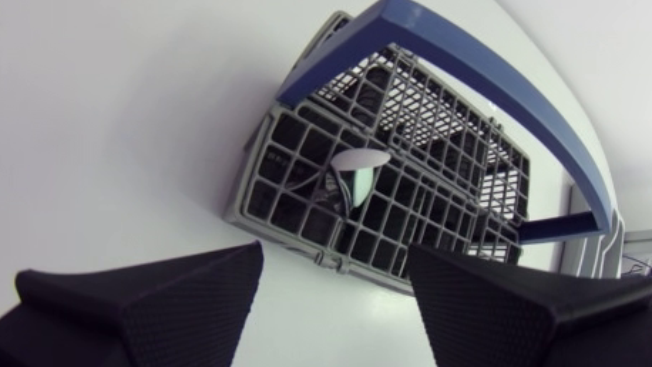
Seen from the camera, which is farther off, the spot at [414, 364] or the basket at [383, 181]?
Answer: The spot at [414, 364].
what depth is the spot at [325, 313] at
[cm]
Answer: 28.4 cm.
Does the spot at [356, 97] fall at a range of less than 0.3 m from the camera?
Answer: Yes.
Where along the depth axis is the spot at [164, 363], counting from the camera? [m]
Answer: 0.052 m.
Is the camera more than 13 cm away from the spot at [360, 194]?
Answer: Yes.
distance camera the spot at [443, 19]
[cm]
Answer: 9.6 cm.
